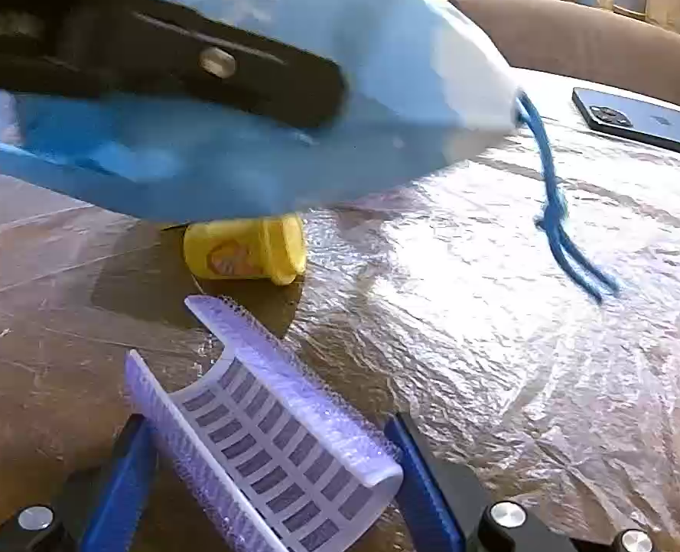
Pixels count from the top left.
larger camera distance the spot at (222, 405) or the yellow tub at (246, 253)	the yellow tub at (246, 253)
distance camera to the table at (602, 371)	0.164 meters
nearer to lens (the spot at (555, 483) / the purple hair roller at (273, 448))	the purple hair roller at (273, 448)
